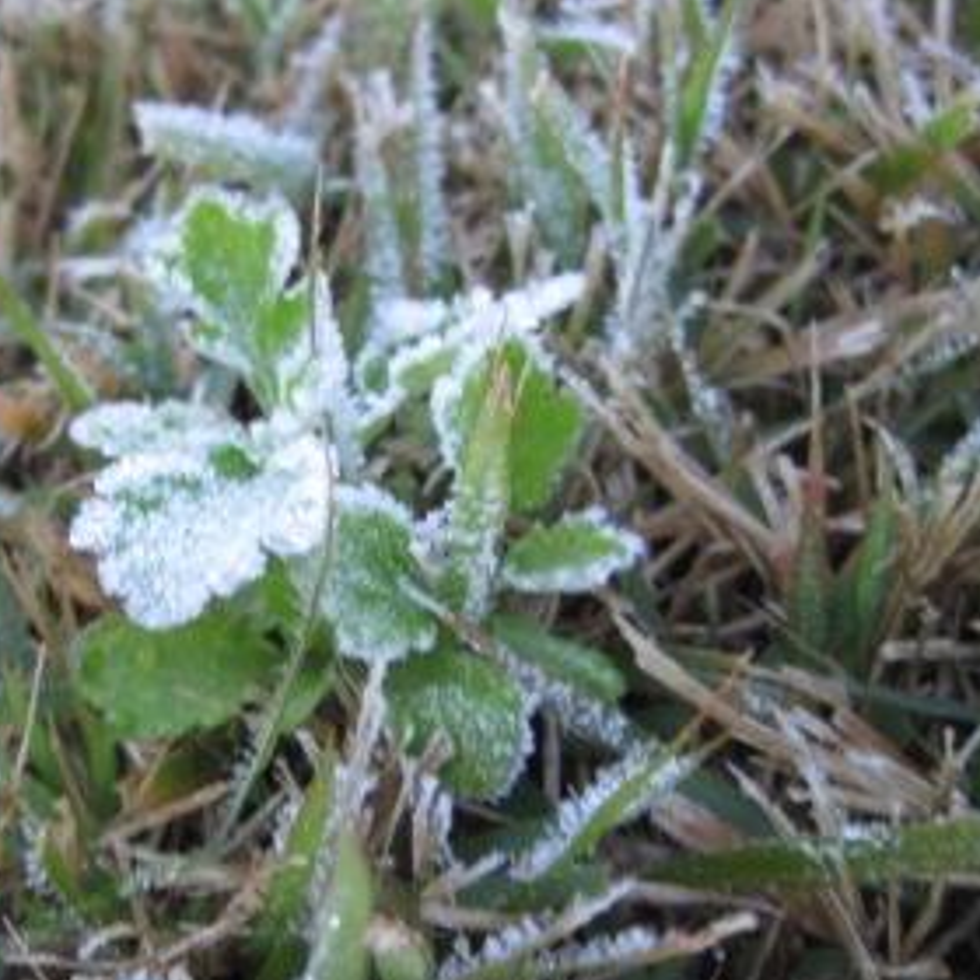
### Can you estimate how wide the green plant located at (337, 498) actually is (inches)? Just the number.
2.0

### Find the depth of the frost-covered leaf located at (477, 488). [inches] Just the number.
9.5

